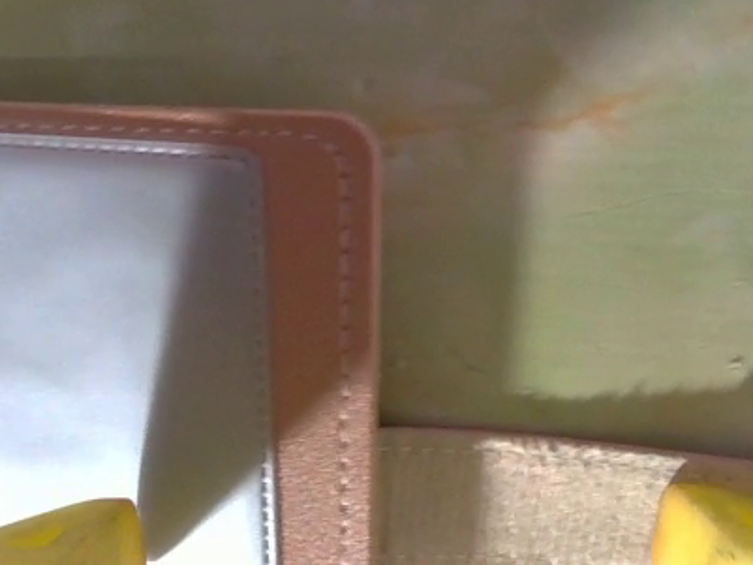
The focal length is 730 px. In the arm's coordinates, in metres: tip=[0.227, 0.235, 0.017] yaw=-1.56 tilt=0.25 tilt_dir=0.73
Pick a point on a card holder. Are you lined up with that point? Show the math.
Card holder: pixel (53, 306)
Where the gripper would land: (406, 506)
Offset right in the image ≈ -0.044 m
Offset up in the image ≈ 0.029 m
Image right, in the arm's axes = (cos(yaw), sin(yaw)) = (cos(-1.56), sin(-1.56)) = (0.011, -1.000)
Image up, in the arm's axes = (-sin(yaw), cos(yaw)) = (1.000, 0.011)
Move = offset right * image right + offset up * image up = -0.044 * (0.011, -1.000) + 0.029 * (1.000, 0.011) = (0.029, 0.044) m
New position = tip + move = (0.227, 0.235) + (0.029, 0.044) = (0.256, 0.279) m
Length of the move = sqrt(0.029^2 + 0.044^2) = 0.053 m
Lined up (within 0.02 m)? 0.053 >= 0.02, so no
